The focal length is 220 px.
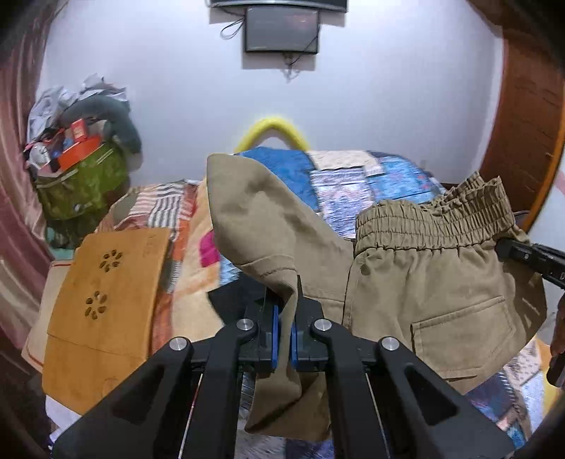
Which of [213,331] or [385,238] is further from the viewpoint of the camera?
[213,331]

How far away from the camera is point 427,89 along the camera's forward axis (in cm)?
108.1

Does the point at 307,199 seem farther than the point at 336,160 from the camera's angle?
No

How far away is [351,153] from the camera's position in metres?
0.63

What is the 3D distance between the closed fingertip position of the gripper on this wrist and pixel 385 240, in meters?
0.11

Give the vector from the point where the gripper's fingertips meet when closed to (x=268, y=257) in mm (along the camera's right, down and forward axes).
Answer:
(-6, -23, -48)

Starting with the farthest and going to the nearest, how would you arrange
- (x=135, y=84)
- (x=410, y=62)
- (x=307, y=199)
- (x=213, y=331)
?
(x=410, y=62), (x=135, y=84), (x=307, y=199), (x=213, y=331)

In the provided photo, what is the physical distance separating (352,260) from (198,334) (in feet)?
0.91

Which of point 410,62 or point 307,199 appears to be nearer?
point 307,199

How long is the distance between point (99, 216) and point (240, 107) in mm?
1019

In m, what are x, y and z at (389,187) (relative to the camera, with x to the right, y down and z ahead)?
(0.299, -0.112, 0.555)

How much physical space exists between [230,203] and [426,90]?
1767 mm

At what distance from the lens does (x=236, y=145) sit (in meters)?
1.25

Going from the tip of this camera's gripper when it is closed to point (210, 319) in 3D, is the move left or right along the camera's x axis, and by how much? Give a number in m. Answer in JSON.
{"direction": "left", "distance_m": 0.121}

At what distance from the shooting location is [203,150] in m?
1.23

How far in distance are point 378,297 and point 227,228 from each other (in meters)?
0.12

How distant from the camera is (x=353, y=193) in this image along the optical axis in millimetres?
554

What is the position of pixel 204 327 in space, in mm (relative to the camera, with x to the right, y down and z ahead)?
(-129, 164, 310)

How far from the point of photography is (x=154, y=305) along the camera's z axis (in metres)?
0.36

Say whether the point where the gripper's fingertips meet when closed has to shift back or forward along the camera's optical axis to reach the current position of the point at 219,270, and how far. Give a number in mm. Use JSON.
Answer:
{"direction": "forward", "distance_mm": 263}

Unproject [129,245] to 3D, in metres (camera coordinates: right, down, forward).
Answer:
(-0.401, 0.047, 0.462)

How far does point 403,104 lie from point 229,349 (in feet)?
5.45

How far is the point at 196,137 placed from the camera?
1.16m

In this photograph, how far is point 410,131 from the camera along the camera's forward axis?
1314 millimetres

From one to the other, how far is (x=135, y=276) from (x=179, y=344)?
448 millimetres

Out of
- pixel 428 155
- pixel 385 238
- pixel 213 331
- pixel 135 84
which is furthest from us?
pixel 428 155

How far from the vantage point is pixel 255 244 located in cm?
8.1
